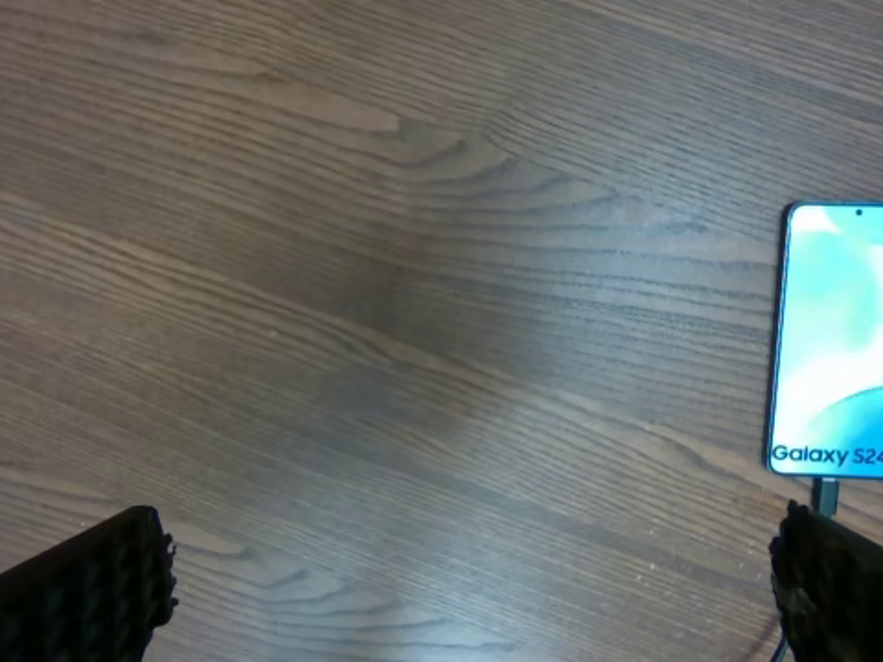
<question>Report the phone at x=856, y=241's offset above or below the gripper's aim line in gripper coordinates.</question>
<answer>27 mm down</answer>
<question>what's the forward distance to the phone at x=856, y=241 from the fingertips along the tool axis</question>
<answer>about 248 mm</answer>
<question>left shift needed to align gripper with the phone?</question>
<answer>no</answer>
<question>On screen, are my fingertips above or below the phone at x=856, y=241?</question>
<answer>below</answer>
